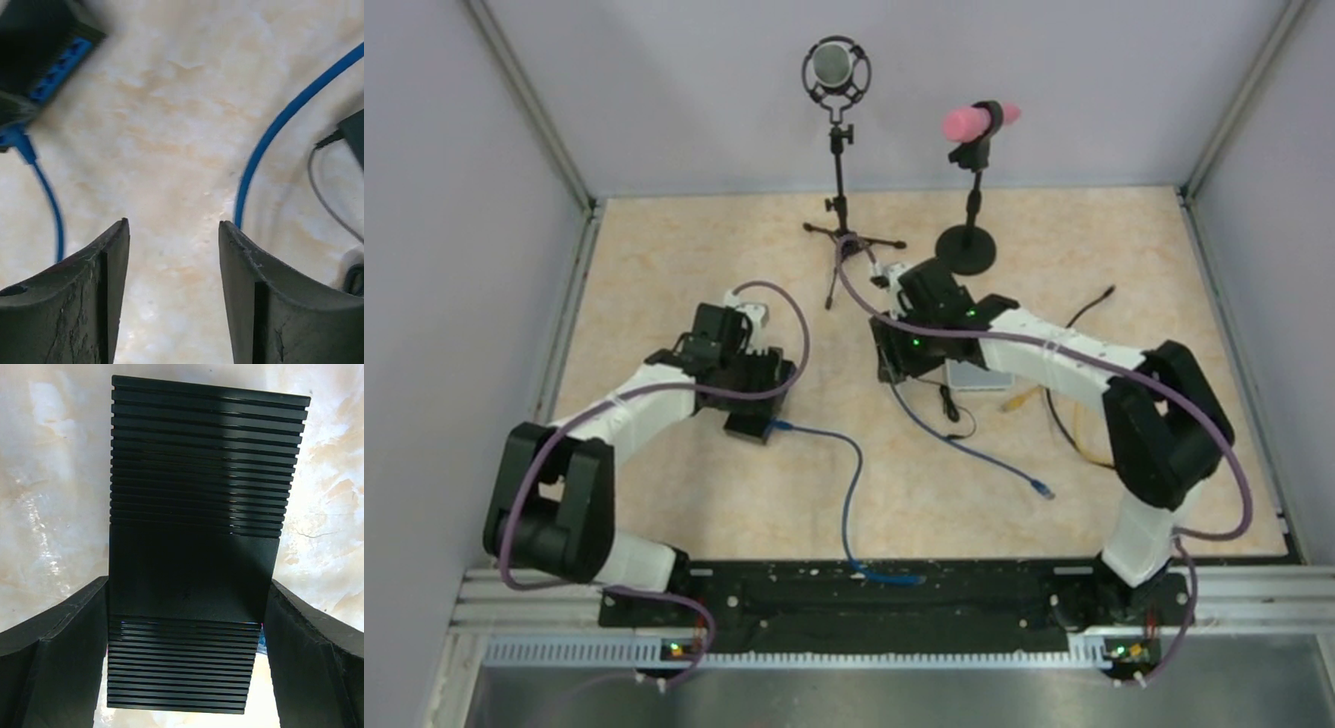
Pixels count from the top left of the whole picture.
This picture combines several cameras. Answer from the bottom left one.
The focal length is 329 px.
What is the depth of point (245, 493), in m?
0.12
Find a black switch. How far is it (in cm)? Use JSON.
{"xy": [202, 478], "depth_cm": 11.5}
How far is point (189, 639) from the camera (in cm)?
13.9
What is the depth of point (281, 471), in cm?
11.5
